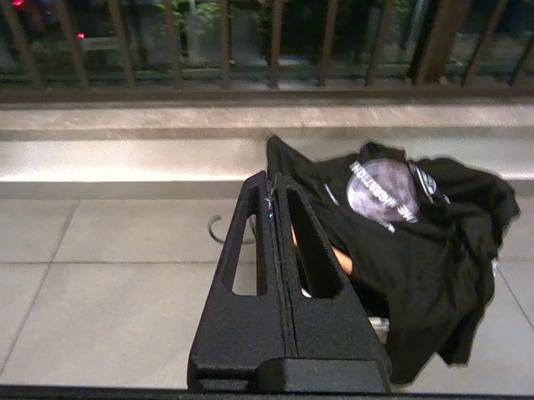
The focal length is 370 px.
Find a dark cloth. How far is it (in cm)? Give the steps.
Location: (416, 216)
Endpoints: (352, 259), (494, 175)
Size in pixels = √((494 - 352)² + (259 - 175)²) = 165 px
Physical size ≈ 27.5 cm
Distance = focal length × physical size / size in pixels = 370 × 27.5 / 165 = 61.7 cm
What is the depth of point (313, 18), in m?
0.881
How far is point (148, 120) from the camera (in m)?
0.971
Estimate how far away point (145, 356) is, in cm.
80.9
